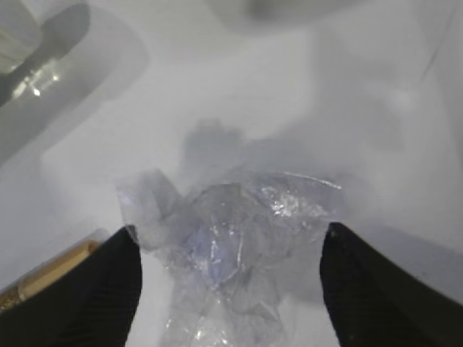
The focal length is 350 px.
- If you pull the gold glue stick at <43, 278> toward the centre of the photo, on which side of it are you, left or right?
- right
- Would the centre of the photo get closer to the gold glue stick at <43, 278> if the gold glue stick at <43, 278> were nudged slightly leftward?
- no
